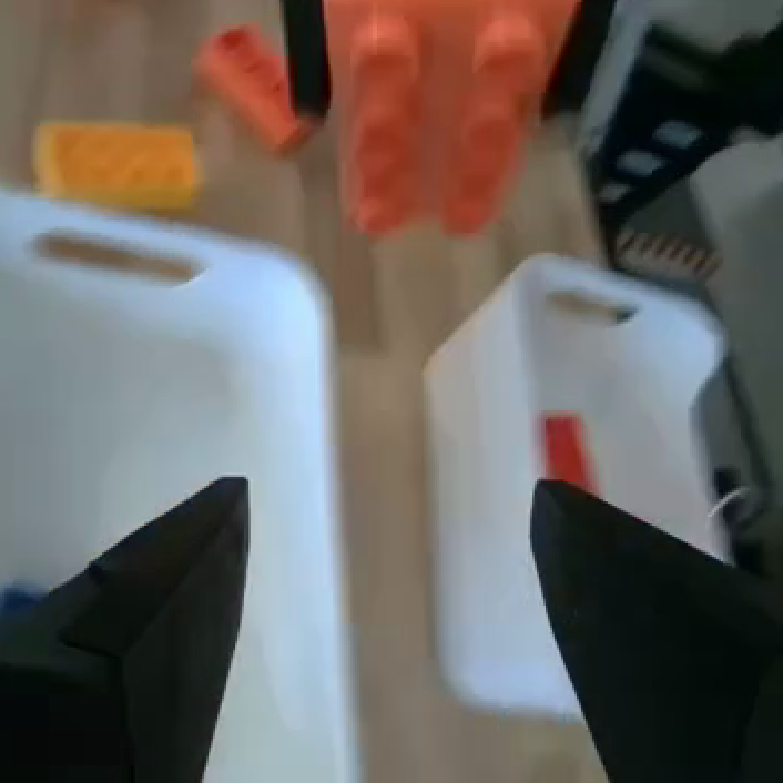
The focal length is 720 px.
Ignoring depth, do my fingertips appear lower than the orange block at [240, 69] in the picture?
Yes.
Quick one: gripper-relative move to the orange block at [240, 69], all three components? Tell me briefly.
Head 2.4in left, 3.3in up and 12.0in forward.
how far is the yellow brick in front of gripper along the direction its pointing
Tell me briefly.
9.2in forward.
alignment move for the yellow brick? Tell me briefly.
Correction is 4.1in left and 1.6in up.
